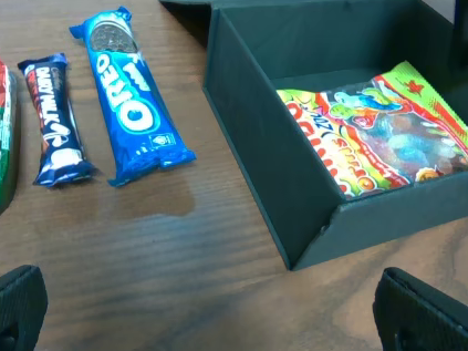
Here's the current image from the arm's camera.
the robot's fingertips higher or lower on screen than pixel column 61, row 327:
Higher
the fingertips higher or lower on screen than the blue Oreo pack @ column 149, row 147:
Lower
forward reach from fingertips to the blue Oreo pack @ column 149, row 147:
5.7 inches
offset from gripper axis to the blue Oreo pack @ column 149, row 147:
Left: 1.5 inches; down: 1.0 inches
